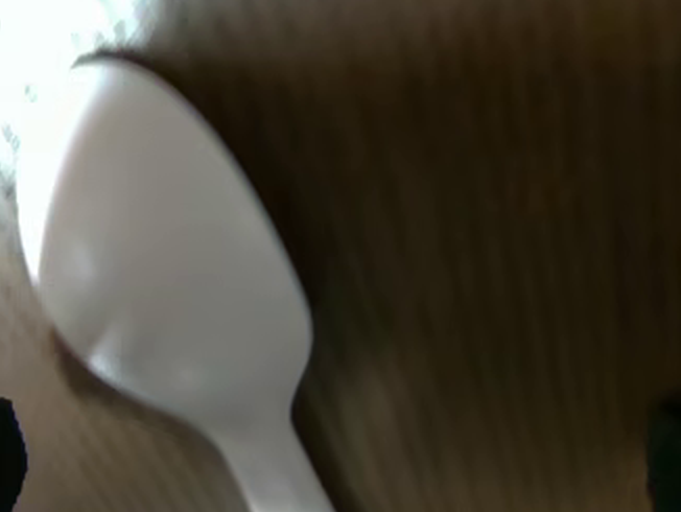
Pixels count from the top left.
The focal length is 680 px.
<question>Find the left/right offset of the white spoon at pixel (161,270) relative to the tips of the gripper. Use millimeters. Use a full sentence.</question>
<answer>The lateral offset of the white spoon at pixel (161,270) from the gripper fingertips is 20 millimeters left.</answer>
